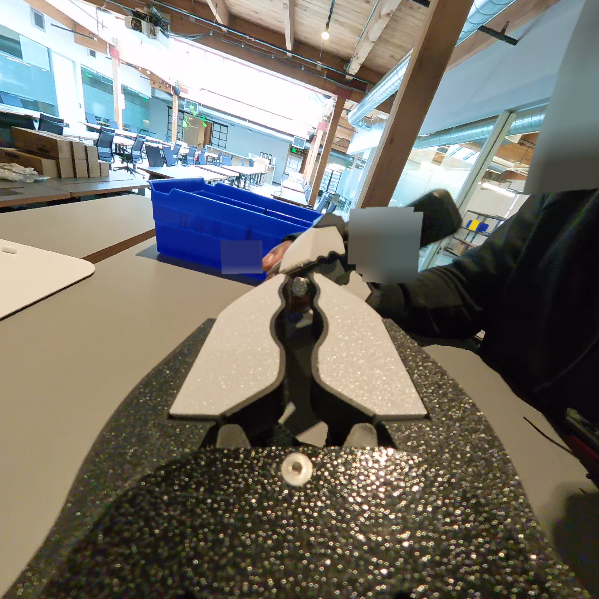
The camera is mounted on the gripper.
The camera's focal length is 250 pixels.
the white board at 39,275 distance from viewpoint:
26.0 centimeters
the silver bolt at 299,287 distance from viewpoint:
13.2 centimeters
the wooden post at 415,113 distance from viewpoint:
153.2 centimeters
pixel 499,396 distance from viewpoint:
31.1 centimeters
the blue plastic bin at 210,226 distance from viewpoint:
36.7 centimeters
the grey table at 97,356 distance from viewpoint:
19.9 centimeters
